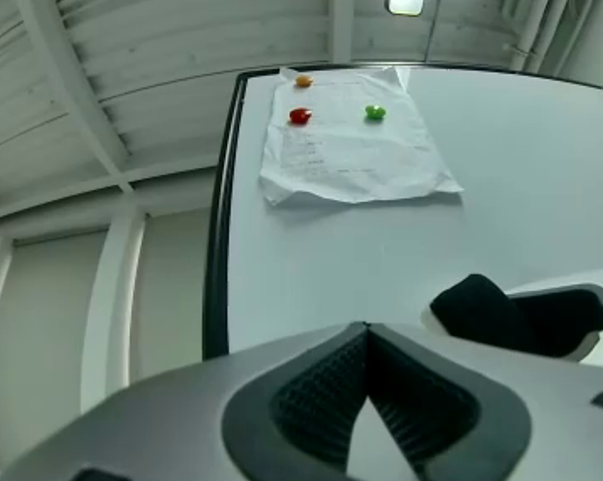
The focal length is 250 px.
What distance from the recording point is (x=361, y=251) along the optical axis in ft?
0.70

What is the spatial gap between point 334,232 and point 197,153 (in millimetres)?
1927

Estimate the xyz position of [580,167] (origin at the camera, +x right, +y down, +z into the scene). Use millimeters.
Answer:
(404, -97, 222)

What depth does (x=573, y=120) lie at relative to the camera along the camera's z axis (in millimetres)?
280

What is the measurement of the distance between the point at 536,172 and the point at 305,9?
1555mm

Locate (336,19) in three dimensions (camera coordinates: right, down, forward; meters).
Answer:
(0.119, -1.135, 1.016)

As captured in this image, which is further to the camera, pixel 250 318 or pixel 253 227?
pixel 253 227

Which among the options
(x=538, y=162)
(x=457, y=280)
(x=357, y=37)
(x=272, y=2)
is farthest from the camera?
(x=357, y=37)

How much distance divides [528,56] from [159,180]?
2909mm

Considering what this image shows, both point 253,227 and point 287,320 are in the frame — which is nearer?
point 287,320

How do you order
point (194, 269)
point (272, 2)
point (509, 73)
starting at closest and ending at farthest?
point (509, 73) < point (272, 2) < point (194, 269)

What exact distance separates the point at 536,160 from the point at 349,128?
0.878 feet

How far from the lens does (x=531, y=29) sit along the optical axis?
78.2 centimetres

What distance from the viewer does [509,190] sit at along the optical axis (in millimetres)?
221

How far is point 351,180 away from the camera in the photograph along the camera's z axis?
0.832 feet

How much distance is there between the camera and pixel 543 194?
0.693ft

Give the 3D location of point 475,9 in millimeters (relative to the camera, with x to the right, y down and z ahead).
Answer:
(1076, -1539, 995)

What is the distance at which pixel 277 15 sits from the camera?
45.39 inches

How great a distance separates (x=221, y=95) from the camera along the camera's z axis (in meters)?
1.58

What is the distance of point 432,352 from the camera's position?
0.253 feet

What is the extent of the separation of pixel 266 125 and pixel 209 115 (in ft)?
5.53

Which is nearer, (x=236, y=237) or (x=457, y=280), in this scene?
(x=457, y=280)

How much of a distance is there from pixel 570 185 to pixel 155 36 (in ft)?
6.35
